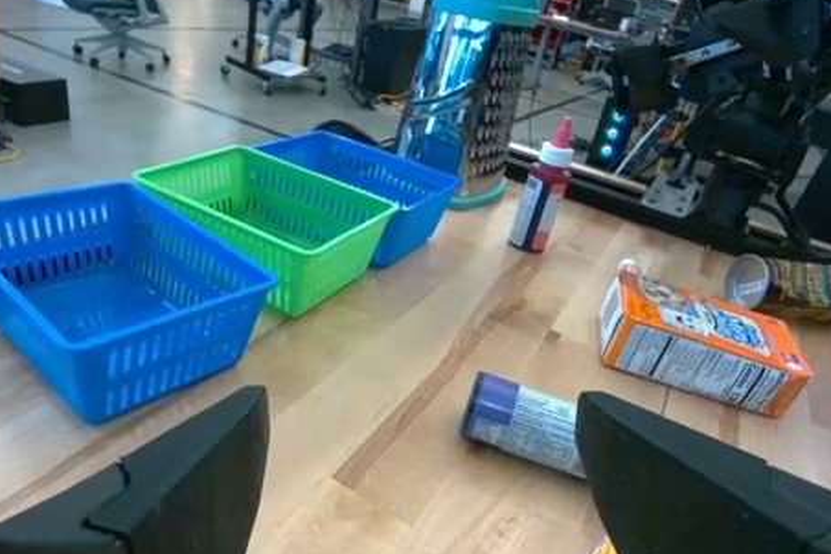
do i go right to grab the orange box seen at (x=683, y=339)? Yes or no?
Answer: yes
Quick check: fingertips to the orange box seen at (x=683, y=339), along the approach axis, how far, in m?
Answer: ~0.30 m
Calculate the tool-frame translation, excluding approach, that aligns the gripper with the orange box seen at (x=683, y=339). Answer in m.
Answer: right 0.21 m / down 0.11 m
